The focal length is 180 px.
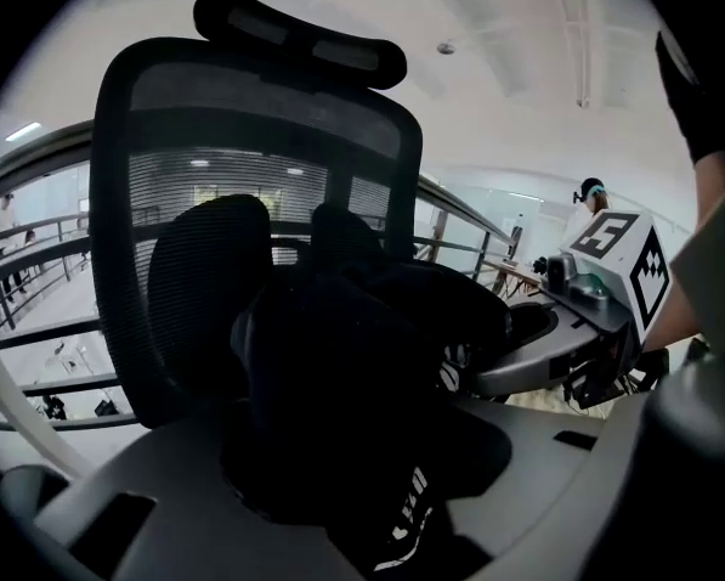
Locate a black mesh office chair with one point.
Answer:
(221, 189)

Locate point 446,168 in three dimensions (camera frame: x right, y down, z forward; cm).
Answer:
(165.9, -245.1, 308.0)

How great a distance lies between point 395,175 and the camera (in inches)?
13.20

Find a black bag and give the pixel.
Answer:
(343, 370)

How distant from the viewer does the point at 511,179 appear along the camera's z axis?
2.715 meters

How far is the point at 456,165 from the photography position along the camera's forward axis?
2800 millimetres

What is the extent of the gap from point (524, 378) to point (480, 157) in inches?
151.09

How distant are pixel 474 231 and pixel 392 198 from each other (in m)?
4.193

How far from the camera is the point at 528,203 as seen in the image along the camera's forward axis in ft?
9.885

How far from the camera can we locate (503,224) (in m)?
3.505

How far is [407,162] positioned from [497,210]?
15.413 feet

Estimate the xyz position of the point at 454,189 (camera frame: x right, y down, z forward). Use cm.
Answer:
(232.6, -258.8, 401.5)

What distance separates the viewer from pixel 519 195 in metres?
3.109

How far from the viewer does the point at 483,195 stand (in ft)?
11.855

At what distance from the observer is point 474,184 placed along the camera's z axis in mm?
3723

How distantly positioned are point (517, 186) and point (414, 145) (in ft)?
15.177
